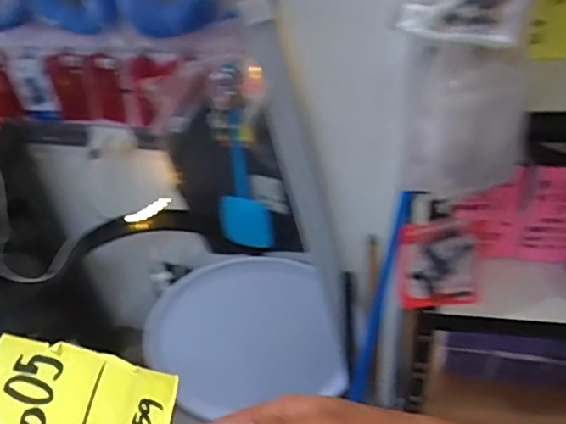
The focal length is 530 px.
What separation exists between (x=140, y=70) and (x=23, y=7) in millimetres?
240

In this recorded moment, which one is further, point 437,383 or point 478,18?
point 437,383

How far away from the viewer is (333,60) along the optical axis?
2.716 ft

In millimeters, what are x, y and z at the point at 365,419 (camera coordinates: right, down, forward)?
(54, 136, 347)

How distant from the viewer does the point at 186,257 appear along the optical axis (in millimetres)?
1546

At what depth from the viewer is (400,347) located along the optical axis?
1419mm

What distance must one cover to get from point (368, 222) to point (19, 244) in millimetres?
814

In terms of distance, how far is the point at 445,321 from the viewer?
832 mm

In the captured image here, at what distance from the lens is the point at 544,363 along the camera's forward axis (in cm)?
104.2

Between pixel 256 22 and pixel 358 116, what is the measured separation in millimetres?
244

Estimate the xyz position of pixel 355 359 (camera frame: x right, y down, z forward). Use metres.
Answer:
(0.195, 0.402, 1.442)

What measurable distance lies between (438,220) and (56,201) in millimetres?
1013

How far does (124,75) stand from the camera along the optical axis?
110.6 centimetres

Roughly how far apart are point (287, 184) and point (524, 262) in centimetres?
50.1

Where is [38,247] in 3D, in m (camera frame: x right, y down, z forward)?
(-0.593, 0.085, 1.259)

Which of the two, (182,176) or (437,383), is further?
(182,176)

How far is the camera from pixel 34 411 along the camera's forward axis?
0.774ft

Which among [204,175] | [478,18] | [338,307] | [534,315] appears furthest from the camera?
[338,307]

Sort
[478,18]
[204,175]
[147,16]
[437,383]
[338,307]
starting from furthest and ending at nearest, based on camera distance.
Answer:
[338,307]
[204,175]
[437,383]
[147,16]
[478,18]

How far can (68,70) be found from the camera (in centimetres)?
112.2

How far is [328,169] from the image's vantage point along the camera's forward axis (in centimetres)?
112.7

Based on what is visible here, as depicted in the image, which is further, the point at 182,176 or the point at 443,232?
the point at 182,176

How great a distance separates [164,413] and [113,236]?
1078 millimetres
